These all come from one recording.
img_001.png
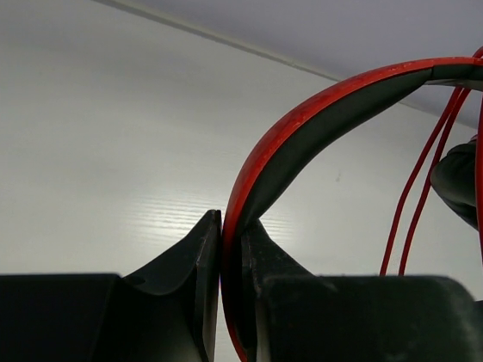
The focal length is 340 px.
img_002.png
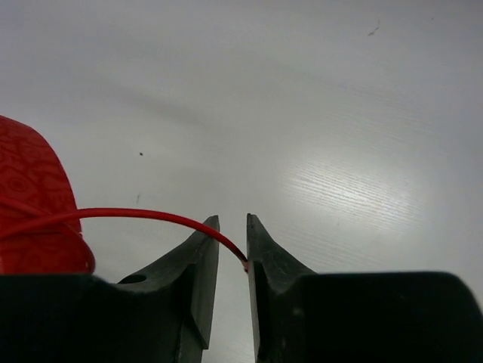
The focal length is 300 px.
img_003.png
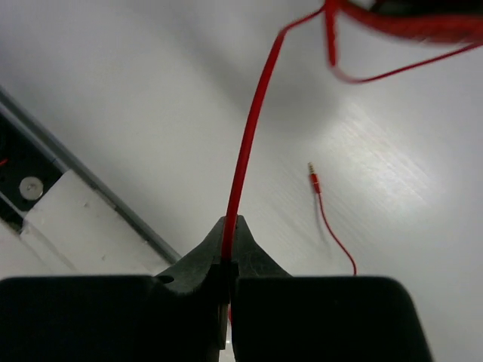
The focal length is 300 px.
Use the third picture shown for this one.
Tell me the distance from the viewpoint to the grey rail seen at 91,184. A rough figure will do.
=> 15 inches
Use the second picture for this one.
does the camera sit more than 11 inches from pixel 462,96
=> yep
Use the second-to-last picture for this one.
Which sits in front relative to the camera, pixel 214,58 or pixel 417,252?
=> pixel 417,252
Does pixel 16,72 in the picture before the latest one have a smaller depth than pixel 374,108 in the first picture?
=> nope
